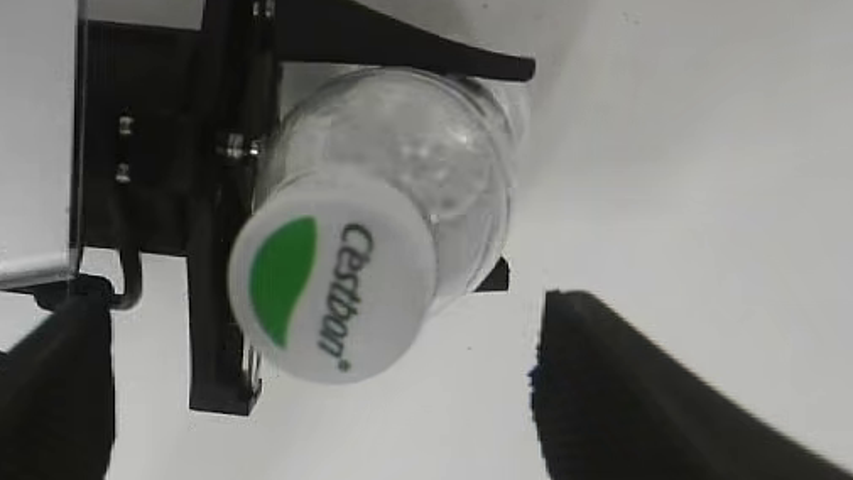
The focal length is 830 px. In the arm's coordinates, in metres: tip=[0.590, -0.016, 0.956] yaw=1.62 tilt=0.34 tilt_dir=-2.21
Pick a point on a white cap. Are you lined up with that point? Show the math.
White cap: pixel (333, 264)
Where the gripper would land: (330, 350)
Gap right in the image ≈ 0.000 m
Gap up in the image ≈ 0.013 m
Image right, in the arm's axes = (cos(yaw), sin(yaw)) = (cos(1.62), sin(1.62)) = (-0.049, 0.999)
Image up, in the arm's axes = (-sin(yaw), cos(yaw)) = (-0.999, -0.049)
Move = gap right × image right + gap up × image up = 0.000 × (-0.049, 0.999) + 0.013 × (-0.999, -0.049) = (-0.013, -0.001) m
New position = tip + move = (0.590, -0.016) + (-0.013, -0.001) = (0.577, -0.017) m
Distance to move = √((-0.013)² + (-0.001)²) = 0.013 m
Lined up (within 0.02 m)? 0.013 < 0.02, so yes
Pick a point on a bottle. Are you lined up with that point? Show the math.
Bottle: pixel (377, 266)
Where the gripper would land: (330, 350)
Gap right in the image ≈ 0.006 m
Gap up in the image ≈ 0.013 m
Image right, in the arm's axes = (cos(yaw), sin(yaw)) = (cos(1.62), sin(1.62)) = (-0.049, 0.999)
Image up, in the arm's axes = (-sin(yaw), cos(yaw)) = (-0.999, -0.049)
Move = gap right × image right + gap up × image up = 0.006 × (-0.049, 0.999) + 0.013 × (-0.999, -0.049) = (-0.013, 0.005) m
New position = tip + move = (0.590, -0.016) + (-0.013, 0.005) = (0.577, -0.011) m
Distance to move = √((-0.013)² + 0.005²) = 0.014 m
Lined up (within 0.02 m)? 0.014 < 0.02, so yes
